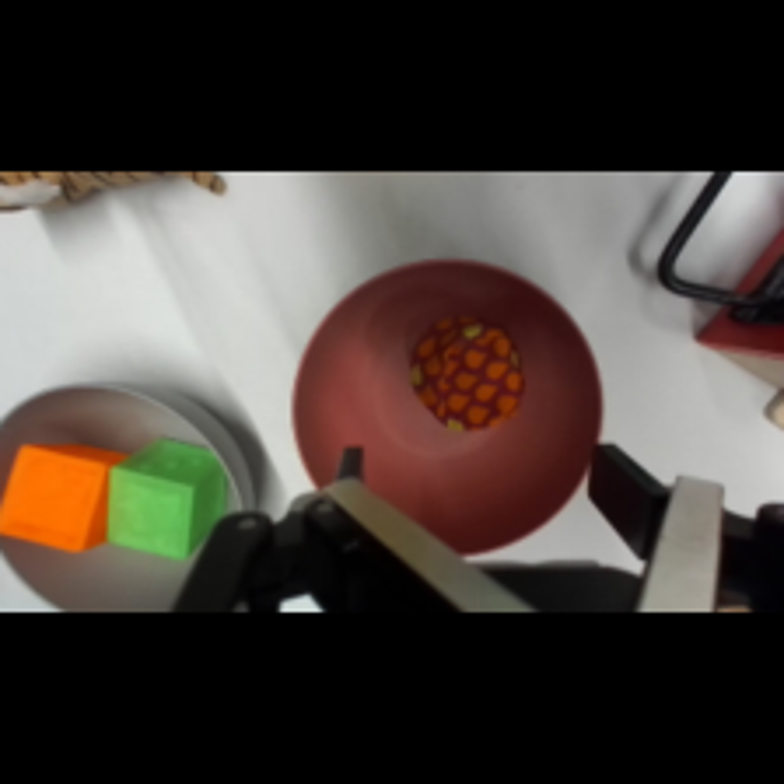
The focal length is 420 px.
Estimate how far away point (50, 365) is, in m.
0.316
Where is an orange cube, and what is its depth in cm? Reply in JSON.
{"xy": [57, 495], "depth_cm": 26.4}
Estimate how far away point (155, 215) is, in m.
0.284
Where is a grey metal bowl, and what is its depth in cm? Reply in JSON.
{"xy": [236, 446], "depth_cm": 29.3}
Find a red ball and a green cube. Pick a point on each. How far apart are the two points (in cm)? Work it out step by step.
Red ball: pixel (467, 372), depth ~ 25.7 cm
Green cube: pixel (162, 498), depth ~ 27.4 cm
Offset across the image ~ 21.0 cm
Depth offset = 27.4 - 25.7 = 1.7 cm
Straight-line distance = sqrt(offset across the image**2 + depth offset**2) = sqrt(21.0**2 + 1.7**2) = 21.1 cm
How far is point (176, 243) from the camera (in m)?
0.288
